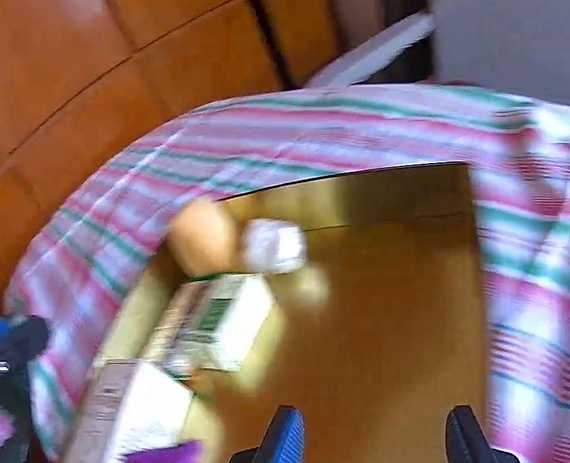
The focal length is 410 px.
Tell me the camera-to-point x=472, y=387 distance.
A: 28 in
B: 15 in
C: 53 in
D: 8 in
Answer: D
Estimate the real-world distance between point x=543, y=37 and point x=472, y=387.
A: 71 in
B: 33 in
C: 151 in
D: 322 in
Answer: B
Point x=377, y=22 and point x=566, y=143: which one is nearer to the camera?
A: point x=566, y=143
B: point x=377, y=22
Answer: A
